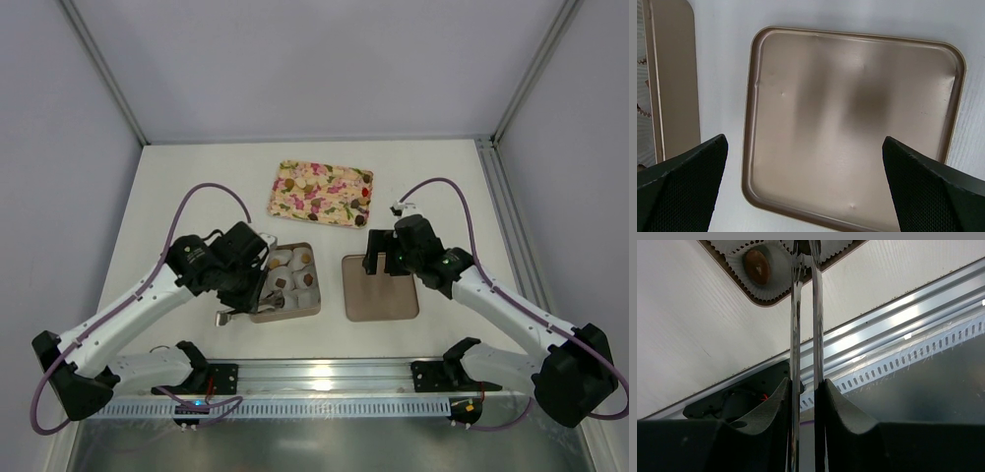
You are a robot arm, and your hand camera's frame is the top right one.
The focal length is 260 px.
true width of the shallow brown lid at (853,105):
19.1 centimeters.
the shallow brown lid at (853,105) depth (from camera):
23.5 centimeters.
